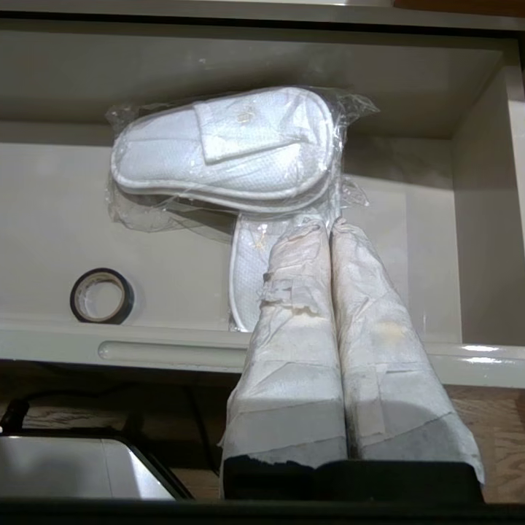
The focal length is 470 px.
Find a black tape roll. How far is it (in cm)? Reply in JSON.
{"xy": [98, 275], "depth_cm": 50.5}
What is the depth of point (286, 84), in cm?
46.9
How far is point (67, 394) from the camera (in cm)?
85.3
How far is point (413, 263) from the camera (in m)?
0.517
